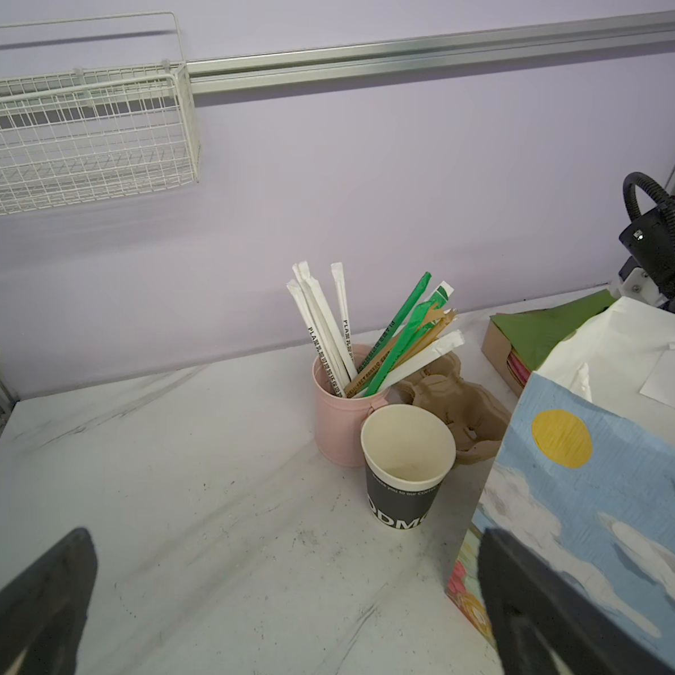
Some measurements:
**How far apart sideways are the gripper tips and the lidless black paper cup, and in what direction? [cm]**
13.5 centimetres to the right.

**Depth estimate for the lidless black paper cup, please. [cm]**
42.3 centimetres.

